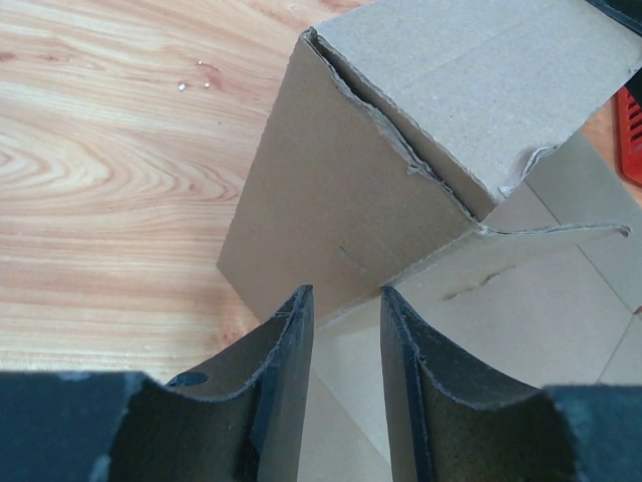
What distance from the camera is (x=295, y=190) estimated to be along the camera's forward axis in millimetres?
152

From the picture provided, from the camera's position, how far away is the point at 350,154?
0.398ft

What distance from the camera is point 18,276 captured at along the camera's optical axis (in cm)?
22.3

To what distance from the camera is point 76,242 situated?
23.7 cm

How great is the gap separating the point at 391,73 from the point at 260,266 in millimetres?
124

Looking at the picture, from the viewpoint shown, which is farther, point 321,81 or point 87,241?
point 87,241

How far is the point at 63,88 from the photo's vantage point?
0.262 meters

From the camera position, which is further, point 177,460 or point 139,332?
point 139,332

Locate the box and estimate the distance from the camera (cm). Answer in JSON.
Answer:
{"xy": [338, 201], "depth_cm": 13.7}

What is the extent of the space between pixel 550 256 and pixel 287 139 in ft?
0.928

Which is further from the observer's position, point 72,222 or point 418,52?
point 72,222

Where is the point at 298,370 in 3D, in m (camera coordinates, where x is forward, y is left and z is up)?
(0.103, 0.005, -0.031)

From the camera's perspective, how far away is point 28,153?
244 mm

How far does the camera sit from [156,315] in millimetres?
238

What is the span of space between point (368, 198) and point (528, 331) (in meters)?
0.244

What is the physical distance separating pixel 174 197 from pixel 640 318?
0.380 metres

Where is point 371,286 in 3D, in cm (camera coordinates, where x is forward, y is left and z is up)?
(14.8, -1.8, -1.6)

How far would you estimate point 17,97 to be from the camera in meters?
0.252
